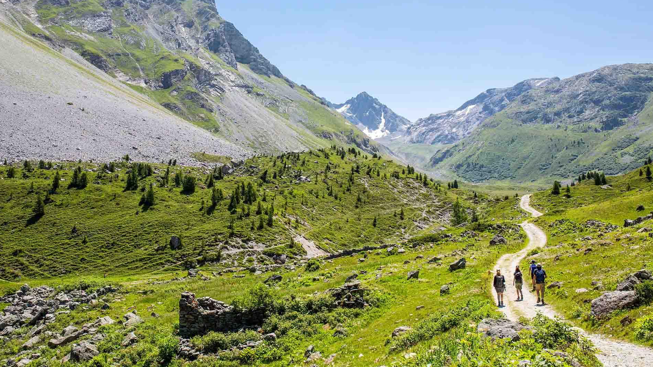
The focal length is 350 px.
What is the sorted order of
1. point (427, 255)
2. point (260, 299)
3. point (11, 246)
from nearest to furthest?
point (260, 299) < point (427, 255) < point (11, 246)

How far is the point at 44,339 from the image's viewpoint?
106 ft

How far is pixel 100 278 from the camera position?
62.5 metres

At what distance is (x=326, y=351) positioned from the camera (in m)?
22.2

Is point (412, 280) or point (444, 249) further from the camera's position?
point (444, 249)

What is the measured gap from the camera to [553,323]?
46.7 feet

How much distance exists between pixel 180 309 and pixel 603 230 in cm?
6119

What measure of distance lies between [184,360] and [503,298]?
2391cm

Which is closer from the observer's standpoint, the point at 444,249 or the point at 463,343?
the point at 463,343

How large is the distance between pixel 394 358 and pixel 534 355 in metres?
7.95

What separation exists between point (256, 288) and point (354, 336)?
10.2 meters

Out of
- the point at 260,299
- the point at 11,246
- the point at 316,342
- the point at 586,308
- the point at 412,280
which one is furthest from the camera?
the point at 11,246

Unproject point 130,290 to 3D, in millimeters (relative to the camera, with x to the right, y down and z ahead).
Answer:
(-29533, 16192, 51928)

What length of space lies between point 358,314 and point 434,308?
6.31 meters

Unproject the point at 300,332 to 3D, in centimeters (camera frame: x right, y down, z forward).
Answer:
(-191, 1115, 2569)

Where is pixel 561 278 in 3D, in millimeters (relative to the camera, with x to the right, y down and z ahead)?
(18739, 7667, 27707)

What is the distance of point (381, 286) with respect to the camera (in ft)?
116

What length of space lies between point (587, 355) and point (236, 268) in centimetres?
6676

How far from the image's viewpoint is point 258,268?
68.9 metres

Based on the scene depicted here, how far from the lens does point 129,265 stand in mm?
72668

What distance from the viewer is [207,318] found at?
27.6 metres

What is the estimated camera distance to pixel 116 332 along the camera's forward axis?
1191 inches

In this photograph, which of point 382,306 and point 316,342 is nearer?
point 316,342
